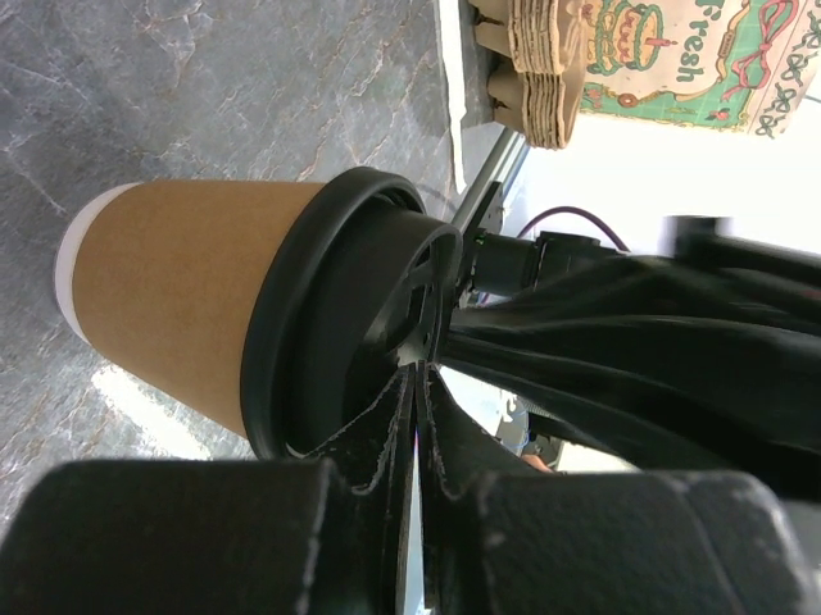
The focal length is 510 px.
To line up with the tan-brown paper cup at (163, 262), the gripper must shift left.
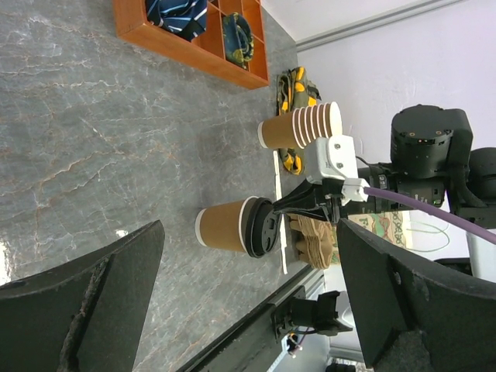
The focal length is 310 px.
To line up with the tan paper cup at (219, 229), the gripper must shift left.
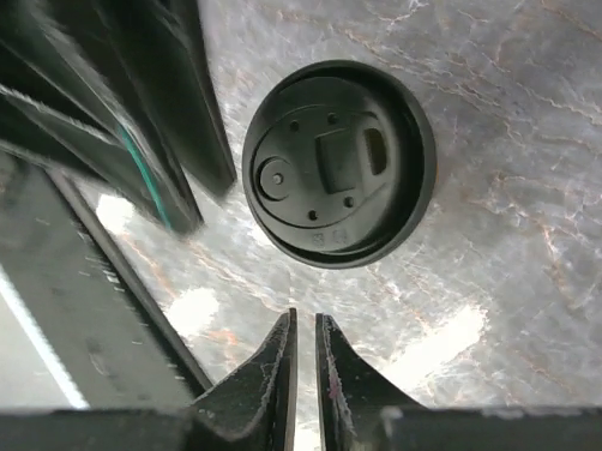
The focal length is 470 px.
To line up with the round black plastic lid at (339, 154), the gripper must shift right.
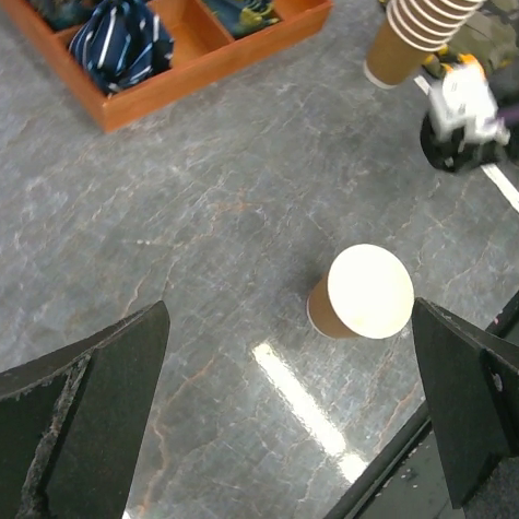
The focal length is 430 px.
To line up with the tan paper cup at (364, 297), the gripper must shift right.
